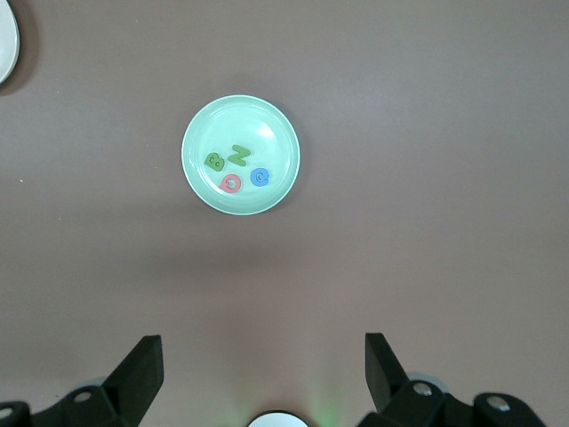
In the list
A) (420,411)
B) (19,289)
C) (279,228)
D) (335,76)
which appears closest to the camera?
(420,411)

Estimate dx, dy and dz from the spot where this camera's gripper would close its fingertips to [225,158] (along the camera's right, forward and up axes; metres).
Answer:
(-0.095, 0.432, 0.157)

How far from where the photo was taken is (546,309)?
2.078 ft

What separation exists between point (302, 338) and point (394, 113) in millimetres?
443

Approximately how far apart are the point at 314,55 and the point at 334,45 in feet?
0.119

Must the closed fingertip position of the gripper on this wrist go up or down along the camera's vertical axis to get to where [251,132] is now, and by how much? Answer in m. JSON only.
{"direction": "up", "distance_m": 0.199}

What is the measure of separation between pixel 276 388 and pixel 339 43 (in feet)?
2.128

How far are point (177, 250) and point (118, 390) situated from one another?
21.38 inches

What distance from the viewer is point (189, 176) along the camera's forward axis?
0.583m

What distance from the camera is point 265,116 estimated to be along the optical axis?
0.579 m

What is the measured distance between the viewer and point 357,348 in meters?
0.663

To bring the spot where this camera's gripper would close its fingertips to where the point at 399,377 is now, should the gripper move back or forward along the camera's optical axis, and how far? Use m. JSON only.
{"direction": "back", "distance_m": 0.050}

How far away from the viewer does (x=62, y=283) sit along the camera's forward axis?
657 millimetres

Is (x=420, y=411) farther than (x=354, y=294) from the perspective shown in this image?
No

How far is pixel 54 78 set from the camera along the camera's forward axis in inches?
22.89

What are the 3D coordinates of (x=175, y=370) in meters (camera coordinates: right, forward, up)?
(-0.223, 0.686, -0.312)

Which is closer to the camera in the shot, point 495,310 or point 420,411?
point 420,411

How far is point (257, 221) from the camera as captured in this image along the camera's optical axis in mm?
619

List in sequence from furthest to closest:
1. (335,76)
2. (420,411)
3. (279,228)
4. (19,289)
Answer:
(19,289), (279,228), (335,76), (420,411)

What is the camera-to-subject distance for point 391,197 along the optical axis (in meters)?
0.603

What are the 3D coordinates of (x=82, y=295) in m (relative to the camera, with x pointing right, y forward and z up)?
(-0.396, 0.661, -0.157)

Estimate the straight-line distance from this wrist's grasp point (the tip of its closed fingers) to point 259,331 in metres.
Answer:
0.527

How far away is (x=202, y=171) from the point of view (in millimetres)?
596

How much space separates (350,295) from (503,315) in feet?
0.951

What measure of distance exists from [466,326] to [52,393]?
0.845 m

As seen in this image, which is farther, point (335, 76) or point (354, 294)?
point (354, 294)

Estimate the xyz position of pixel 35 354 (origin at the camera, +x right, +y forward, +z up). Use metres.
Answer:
(-0.510, 0.691, -0.283)
